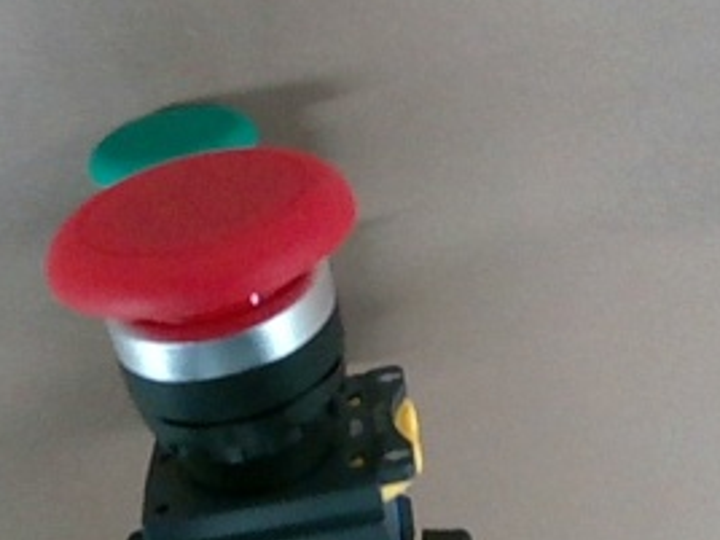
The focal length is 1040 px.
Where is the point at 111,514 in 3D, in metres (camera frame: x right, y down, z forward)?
(-0.072, 0.071, 0.307)

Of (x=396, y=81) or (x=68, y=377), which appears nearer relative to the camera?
(x=396, y=81)

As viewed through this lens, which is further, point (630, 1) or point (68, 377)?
point (68, 377)

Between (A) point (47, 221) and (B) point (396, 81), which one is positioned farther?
(A) point (47, 221)

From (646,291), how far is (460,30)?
0.083 meters

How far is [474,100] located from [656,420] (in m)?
0.103

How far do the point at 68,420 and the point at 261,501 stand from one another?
0.553 feet

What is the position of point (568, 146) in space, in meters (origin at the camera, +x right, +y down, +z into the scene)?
(0.050, -0.030, 0.249)

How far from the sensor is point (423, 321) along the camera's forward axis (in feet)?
0.894

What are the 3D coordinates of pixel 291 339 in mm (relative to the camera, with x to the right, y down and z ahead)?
(-9, 9, 131)

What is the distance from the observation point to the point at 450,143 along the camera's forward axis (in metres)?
0.251

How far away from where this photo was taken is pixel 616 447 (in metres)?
0.287

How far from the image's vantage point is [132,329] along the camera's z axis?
13.1 cm

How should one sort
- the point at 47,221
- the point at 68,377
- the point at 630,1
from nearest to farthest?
the point at 630,1, the point at 47,221, the point at 68,377

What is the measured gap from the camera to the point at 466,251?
263 millimetres

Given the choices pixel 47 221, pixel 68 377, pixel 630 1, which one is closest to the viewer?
pixel 630 1

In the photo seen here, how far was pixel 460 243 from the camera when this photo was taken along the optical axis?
0.262 meters

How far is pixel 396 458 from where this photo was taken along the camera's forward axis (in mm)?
143

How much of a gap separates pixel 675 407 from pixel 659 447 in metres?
0.013

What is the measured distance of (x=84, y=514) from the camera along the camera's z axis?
30.8 centimetres

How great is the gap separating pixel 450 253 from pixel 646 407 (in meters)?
0.070

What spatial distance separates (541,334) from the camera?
272mm

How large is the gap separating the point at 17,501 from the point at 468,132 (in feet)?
0.561
